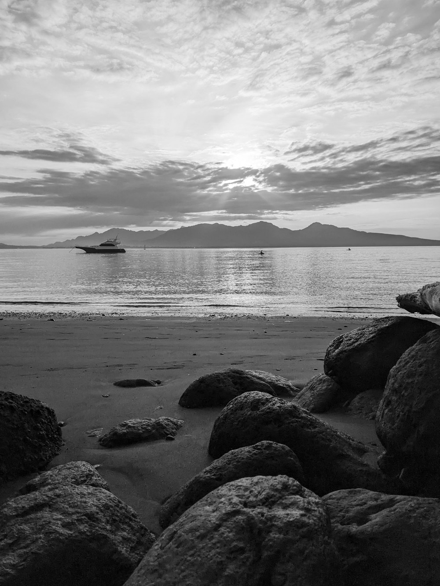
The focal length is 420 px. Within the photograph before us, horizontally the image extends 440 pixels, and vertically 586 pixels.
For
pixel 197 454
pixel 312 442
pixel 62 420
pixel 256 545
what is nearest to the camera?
pixel 256 545

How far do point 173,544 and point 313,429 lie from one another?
4.87ft

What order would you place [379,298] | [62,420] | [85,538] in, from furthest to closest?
[379,298] > [62,420] > [85,538]

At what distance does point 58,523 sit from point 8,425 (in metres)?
1.25

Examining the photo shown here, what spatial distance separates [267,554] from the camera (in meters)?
1.86

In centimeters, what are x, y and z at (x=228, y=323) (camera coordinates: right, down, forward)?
(23, 89, 1221)

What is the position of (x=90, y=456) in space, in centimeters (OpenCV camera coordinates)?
(-110, 140, 363)

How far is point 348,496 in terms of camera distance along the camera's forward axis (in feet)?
7.93

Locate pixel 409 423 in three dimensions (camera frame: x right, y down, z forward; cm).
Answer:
(129, 89, 289)

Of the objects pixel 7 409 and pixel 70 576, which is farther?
pixel 7 409

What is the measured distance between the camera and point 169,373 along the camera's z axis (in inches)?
252

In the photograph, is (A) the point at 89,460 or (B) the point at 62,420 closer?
(A) the point at 89,460

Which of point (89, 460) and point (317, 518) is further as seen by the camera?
point (89, 460)

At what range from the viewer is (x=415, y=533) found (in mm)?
2098

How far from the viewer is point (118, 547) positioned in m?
2.28

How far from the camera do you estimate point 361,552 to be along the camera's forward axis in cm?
206

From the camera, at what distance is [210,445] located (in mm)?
3594

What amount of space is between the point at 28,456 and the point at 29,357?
428cm

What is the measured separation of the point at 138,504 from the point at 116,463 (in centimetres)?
58

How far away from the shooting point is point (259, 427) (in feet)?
10.4

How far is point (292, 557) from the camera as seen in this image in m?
1.84

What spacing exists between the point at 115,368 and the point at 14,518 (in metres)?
4.25

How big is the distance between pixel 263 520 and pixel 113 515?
976mm
